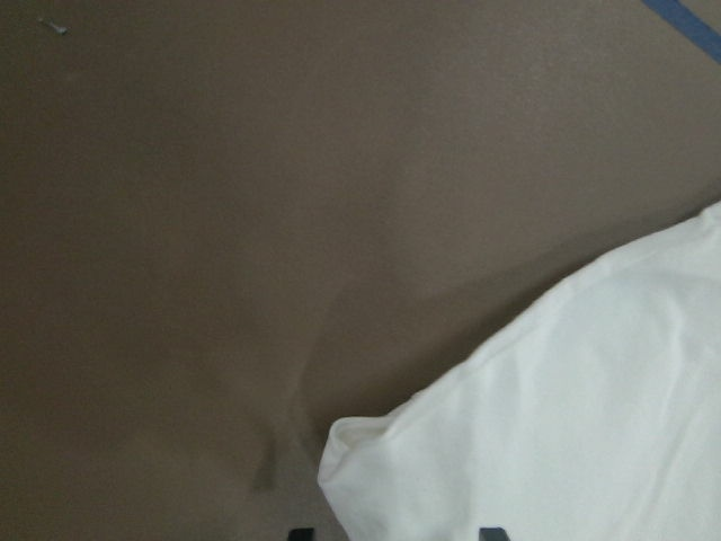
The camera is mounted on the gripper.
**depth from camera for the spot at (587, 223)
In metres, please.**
I'd estimate 0.199 m.

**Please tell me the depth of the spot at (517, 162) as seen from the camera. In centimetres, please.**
Roughly 19.0 cm.

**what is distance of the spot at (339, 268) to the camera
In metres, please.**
Its depth is about 0.175 m.

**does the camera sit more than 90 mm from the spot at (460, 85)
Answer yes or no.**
yes

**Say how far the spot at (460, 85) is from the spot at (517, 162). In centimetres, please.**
Estimated: 3.5 cm.

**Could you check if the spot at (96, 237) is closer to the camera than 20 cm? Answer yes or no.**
yes

